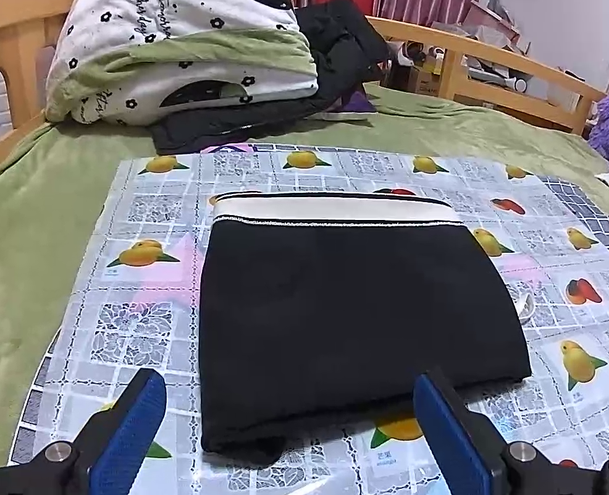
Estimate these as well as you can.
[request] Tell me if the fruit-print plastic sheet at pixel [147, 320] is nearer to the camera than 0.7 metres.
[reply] Yes.
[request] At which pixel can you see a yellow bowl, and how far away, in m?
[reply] I don't see the yellow bowl anywhere in the frame.
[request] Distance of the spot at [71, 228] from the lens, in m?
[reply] Approximately 0.466 metres.
